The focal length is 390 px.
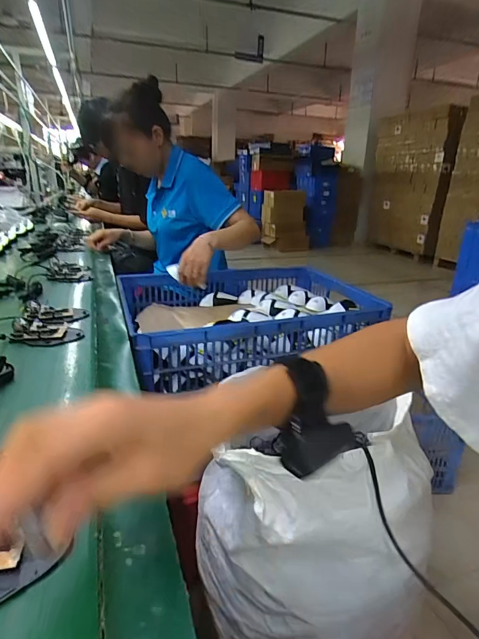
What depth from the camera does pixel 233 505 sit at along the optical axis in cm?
45.2

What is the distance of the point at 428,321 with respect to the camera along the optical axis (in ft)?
1.129

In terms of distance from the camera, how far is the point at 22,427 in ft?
0.757

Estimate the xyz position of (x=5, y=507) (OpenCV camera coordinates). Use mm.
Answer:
(-129, 103, 213)

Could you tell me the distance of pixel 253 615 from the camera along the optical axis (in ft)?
1.506

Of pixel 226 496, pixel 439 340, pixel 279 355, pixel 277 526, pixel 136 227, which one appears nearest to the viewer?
pixel 439 340

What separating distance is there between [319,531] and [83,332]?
462mm

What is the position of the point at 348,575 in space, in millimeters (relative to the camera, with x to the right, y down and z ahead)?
(125, 294, 443)

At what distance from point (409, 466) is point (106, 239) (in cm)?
111.2

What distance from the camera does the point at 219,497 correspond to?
1.571 feet

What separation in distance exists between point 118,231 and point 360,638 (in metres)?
1.203

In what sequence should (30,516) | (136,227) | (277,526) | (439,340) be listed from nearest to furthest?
(30,516)
(439,340)
(277,526)
(136,227)

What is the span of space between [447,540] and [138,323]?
1.123 m

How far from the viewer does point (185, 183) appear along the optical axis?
1.195 m

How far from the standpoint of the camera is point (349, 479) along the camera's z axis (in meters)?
0.385

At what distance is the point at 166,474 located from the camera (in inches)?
9.50

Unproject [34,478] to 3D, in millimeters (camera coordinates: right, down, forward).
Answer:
(-117, 91, 221)

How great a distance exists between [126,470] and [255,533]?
233 mm

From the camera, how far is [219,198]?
1166 mm

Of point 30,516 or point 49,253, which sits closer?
point 30,516

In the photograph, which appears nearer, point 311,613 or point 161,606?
point 161,606

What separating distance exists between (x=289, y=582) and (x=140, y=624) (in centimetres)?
26.3

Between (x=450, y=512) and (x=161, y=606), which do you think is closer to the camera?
(x=161, y=606)
